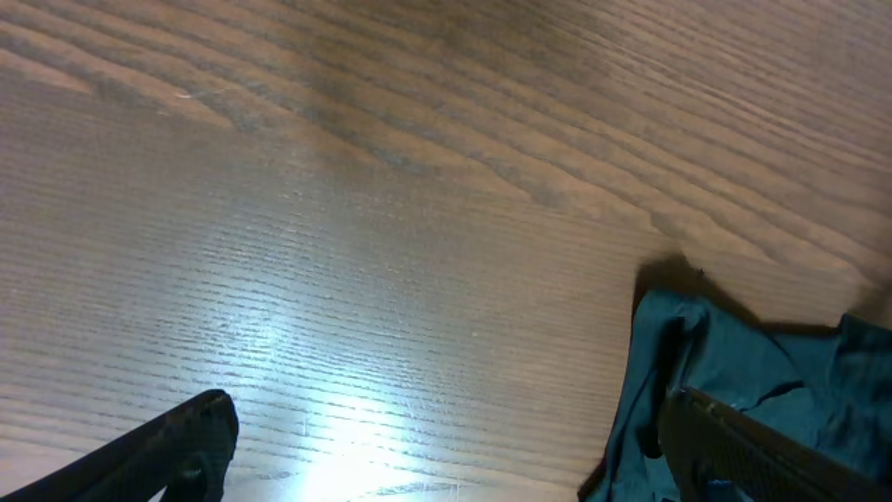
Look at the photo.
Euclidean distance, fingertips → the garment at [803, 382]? Around 34.7 cm to the garment at [803, 382].
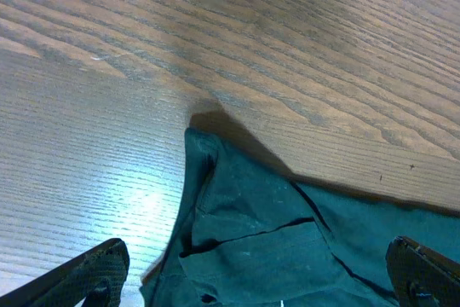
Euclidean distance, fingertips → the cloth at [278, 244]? Around 16.3 cm to the cloth at [278, 244].
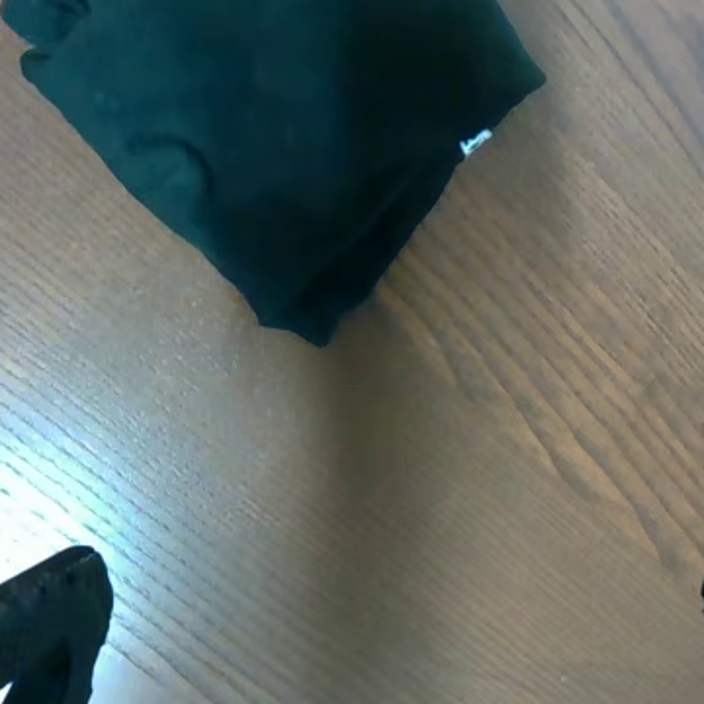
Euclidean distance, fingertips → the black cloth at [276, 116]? Around 20.9 cm to the black cloth at [276, 116].
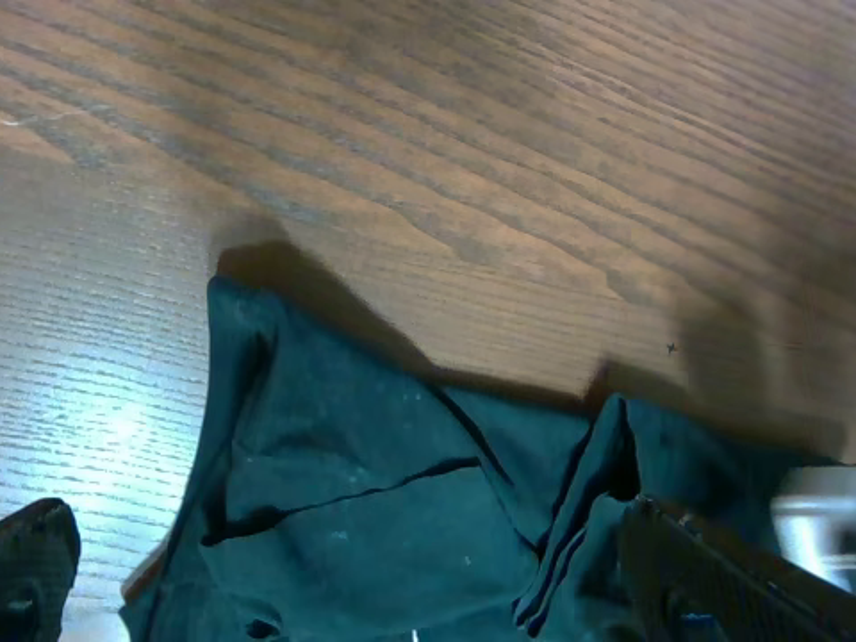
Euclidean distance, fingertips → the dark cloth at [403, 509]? Around 16.5 cm to the dark cloth at [403, 509].
